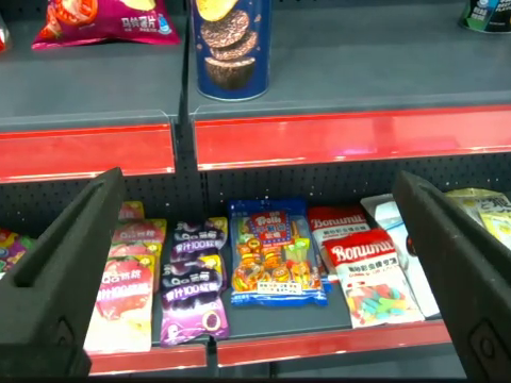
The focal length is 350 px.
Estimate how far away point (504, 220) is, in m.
0.72
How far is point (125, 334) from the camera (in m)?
0.56
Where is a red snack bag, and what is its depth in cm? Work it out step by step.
Position in the image: (84, 21)
Endpoints: (46, 24), (170, 20)
Apparent size = sqrt((170 - 46)**2 + (24 - 20)**2) = 124 px
Real size ~ 14.0 cm
Depth = focal length * real size / apparent size = 350 * 14.0 / 124 = 39.5 cm
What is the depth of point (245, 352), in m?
0.57
